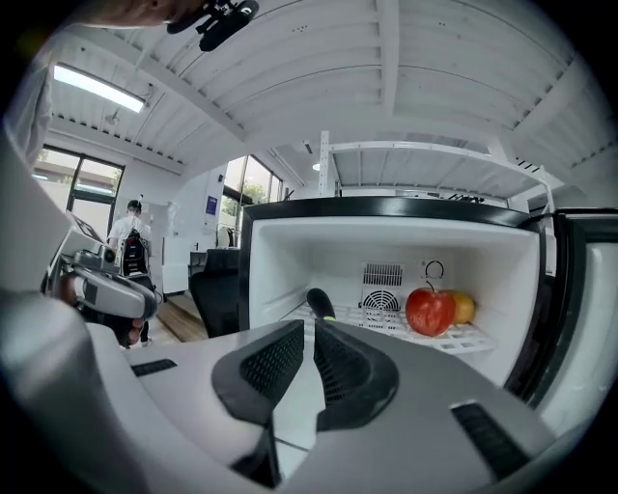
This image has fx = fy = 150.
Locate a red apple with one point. (429, 312)
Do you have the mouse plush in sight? Nope
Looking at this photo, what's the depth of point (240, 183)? Roughly 4.253m.
